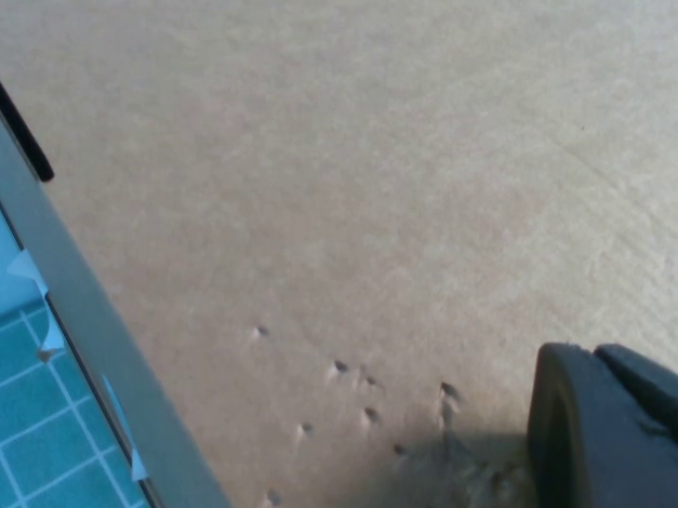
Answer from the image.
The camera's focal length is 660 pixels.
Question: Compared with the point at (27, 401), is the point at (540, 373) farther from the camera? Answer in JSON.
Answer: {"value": false}

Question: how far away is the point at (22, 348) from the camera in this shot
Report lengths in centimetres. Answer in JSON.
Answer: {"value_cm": 46.7}

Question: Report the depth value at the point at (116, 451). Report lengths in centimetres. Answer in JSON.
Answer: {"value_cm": 42.2}

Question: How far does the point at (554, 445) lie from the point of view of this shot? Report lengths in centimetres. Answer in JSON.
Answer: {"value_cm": 10.3}

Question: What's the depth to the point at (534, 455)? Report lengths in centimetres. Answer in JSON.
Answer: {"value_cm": 11.4}

